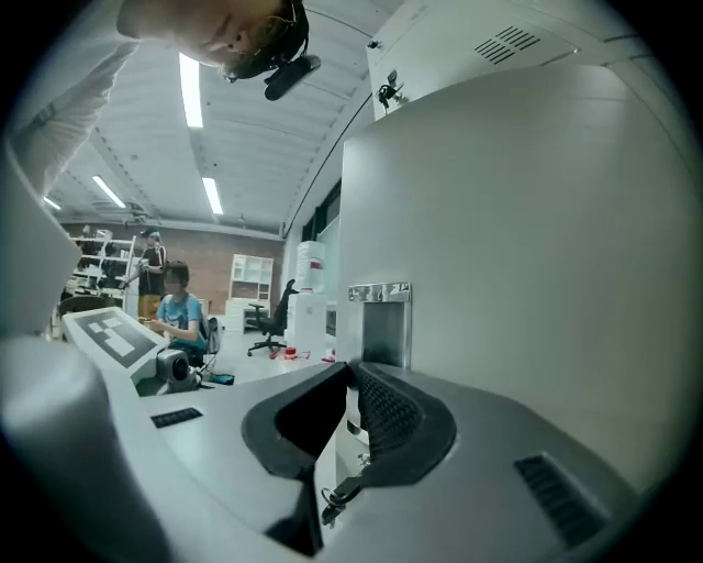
From the camera, how far is the point near x=269, y=320? Round it. Say it as you would aloud. Answer: seven feet
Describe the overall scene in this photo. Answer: A wide fisheye view shows a gripper in front of a pale metal cabinet or locker, with a person leaning in at the top left. Behind them is a bright room with a brick-coloured wall, white shelves, a black rolling chair and two more people. Long strip lights hang from the white ceiling.
How far are point x=331, y=146 and the point near x=269, y=320 from each other? Round it. Say it as you would aloud. Answer: eight feet
What's the camera depth reading for point x=331, y=146? Round it. Say it as you would aloud. Answer: six feet
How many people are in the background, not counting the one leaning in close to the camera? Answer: Two people.
What depth does the camera see point x=237, y=168 at? Round it. Say it as you would aloud. Answer: seven feet
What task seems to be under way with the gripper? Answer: It seems to be handling keys at a metal cabinet, perhaps to lock or unlock it.
